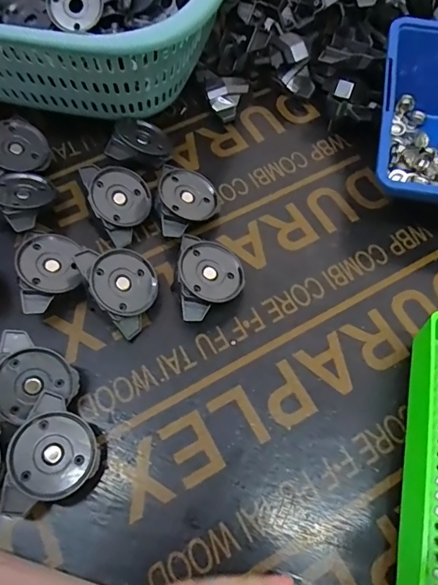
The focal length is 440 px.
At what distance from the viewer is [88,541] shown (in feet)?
0.755

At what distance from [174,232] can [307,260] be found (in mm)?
93

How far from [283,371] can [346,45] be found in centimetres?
27.2

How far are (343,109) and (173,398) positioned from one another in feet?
0.806

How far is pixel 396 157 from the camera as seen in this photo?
32.4cm

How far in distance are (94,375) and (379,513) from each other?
0.178 m

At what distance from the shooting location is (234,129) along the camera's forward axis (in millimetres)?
361

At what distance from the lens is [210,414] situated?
258mm

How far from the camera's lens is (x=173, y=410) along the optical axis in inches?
10.19

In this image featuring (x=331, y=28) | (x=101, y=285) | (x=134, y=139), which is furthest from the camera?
(x=331, y=28)

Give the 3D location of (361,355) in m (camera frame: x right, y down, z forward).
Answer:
(0.088, 0.039, 0.275)

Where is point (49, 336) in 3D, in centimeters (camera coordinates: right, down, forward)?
(-11.2, 2.9, 29.3)

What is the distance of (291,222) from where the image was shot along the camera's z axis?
320 millimetres

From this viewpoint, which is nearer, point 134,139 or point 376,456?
point 376,456

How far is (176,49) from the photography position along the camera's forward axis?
300 mm

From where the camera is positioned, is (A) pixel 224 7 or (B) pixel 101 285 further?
(A) pixel 224 7

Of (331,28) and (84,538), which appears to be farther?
(331,28)

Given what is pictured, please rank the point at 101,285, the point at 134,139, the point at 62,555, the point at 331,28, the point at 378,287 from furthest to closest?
the point at 331,28 → the point at 134,139 → the point at 378,287 → the point at 101,285 → the point at 62,555

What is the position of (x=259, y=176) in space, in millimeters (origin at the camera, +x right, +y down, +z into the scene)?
(31, -88, 336)

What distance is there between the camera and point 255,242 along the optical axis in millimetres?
312

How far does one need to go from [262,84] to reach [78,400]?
0.976 ft

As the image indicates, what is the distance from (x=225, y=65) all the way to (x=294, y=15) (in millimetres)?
71

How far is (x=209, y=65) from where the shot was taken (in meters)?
0.382
